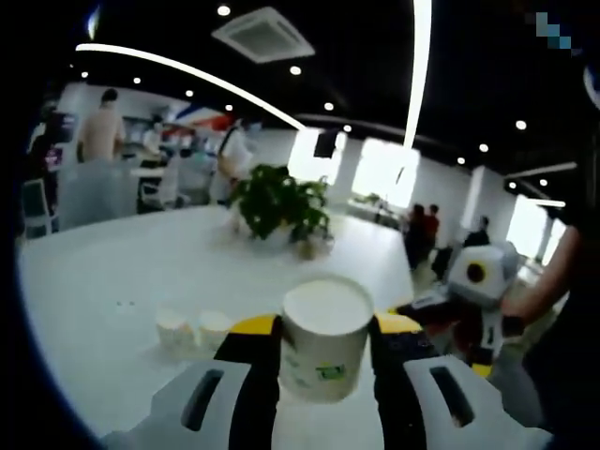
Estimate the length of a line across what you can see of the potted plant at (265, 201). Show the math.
Actual size ≈ 34.8 cm
Edges: (231, 196), (324, 211)
Size in the image = √((324 − 231)² + (211 − 196)²) = 94 px
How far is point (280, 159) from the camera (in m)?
5.25
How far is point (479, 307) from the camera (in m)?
0.17
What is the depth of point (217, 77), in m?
2.39
